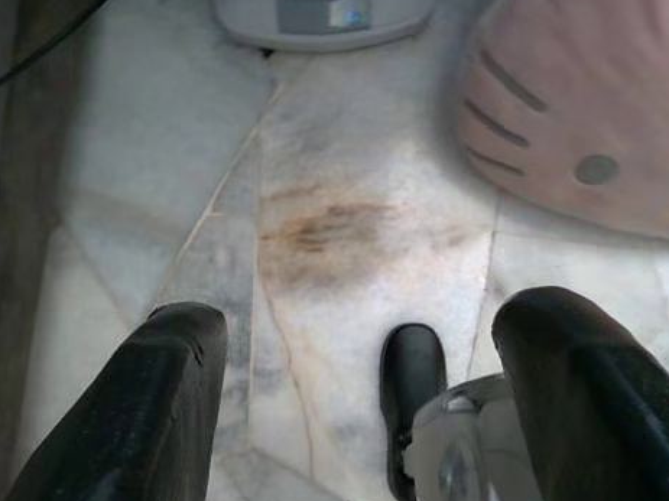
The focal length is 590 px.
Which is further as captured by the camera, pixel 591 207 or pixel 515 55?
pixel 591 207

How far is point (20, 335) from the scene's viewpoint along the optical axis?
52.7 centimetres

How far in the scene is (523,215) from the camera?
636 mm

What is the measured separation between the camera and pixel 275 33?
62.2 cm

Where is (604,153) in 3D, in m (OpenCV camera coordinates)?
(0.218, -0.077, 0.481)

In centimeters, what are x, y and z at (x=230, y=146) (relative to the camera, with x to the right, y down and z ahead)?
(-11.5, -11.3, 65.2)

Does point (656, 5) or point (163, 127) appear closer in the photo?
point (656, 5)

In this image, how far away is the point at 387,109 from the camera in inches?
25.55

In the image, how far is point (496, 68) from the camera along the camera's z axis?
19.21 inches

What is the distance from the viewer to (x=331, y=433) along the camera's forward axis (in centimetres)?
62.2

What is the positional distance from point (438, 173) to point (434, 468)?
0.392m

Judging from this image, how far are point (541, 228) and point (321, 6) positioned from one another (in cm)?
32.6

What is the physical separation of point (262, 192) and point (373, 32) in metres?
0.203

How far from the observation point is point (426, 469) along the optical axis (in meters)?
0.321

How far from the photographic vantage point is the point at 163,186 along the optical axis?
0.650m

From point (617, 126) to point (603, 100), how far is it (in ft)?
0.088

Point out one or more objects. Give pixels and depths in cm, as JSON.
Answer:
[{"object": "pink pillow", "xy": [636, 87], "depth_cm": 42.3}]

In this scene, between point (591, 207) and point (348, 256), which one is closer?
point (591, 207)
